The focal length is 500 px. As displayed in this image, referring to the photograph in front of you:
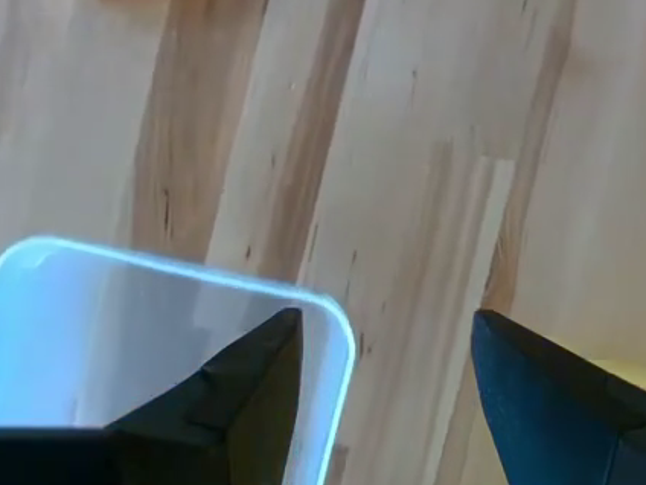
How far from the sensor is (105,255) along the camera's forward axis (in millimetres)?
243

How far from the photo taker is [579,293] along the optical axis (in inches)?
9.25

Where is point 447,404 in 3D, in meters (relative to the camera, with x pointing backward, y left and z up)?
(-0.239, -0.061, -0.080)

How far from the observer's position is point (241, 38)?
237 mm

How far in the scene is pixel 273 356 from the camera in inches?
3.17

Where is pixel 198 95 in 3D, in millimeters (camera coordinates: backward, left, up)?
(-239, 59, 70)

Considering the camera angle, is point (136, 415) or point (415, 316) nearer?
point (136, 415)

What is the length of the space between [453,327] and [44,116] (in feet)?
0.724

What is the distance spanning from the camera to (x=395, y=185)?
237 millimetres

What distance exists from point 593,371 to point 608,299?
0.190 m

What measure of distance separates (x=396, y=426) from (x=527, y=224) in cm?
11.8

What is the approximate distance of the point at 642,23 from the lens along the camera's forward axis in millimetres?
230

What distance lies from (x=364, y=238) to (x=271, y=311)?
5.7 cm

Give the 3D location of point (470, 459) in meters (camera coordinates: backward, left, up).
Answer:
(-0.239, -0.073, -0.108)

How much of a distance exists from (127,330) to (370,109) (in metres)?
0.159

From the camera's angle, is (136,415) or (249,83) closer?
(136,415)

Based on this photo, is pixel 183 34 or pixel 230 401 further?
pixel 183 34

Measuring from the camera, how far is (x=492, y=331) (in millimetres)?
91

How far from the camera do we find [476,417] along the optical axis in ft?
0.783

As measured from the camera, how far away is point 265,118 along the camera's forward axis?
238mm

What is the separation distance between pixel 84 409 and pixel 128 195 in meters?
0.107
